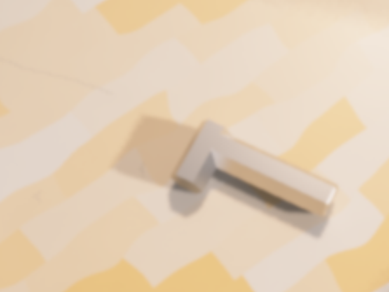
What is the distance between the camera and the surface at (177, 177)? Reply in plain English.
22.0 centimeters from the camera.

How much distance separates the camera from the surface at (84, 30)? Reply in plain English.
About 24.7 centimeters from the camera.

Give me the depth of the surface at (93, 23). Reply in plain English.
Somewhere near 24.8 centimeters.

Give me the direct distance from the surface at (93, 23) to the surface at (250, 88). Reply in plain English.
That's roughly 5.0 centimeters.

The surface at (203, 32) is how far from the surface at (353, 159)? Reply in plain English.
The distance is about 5.8 centimeters.

